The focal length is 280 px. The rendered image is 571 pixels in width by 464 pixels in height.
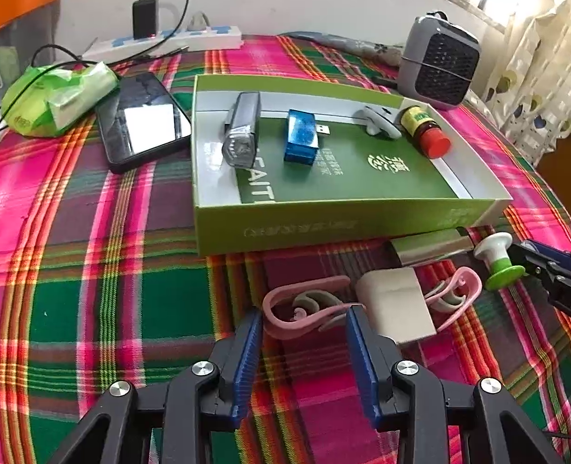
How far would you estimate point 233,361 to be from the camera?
0.08 metres

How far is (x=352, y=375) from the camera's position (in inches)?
4.75

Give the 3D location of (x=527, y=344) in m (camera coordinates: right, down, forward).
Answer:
(0.176, 0.081, 0.138)

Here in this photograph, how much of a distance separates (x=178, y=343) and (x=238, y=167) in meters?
0.11

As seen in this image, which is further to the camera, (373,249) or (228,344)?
(373,249)

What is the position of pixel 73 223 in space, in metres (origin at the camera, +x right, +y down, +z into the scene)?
(-0.138, -0.007, 0.147)

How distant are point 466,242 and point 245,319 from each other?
0.534ft

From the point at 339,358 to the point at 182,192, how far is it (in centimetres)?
13.6

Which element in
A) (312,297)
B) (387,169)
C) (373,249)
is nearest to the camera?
(312,297)

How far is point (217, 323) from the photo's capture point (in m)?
0.13

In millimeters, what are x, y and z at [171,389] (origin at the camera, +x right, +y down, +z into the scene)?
(-33, 44, 67)

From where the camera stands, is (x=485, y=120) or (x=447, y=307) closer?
(x=447, y=307)

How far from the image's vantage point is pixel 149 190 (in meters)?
0.17

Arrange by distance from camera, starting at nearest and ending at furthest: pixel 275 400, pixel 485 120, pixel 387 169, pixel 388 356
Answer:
pixel 388 356
pixel 275 400
pixel 387 169
pixel 485 120

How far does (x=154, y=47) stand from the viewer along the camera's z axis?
0.32 meters

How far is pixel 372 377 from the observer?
0.07 meters

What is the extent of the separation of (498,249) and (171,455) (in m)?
0.21

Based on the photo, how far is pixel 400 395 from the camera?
0.07m

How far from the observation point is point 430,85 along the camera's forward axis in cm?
31.0

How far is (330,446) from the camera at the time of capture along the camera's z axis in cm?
9.9

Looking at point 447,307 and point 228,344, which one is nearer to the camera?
point 228,344

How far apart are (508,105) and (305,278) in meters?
0.68

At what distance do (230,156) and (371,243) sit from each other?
104mm
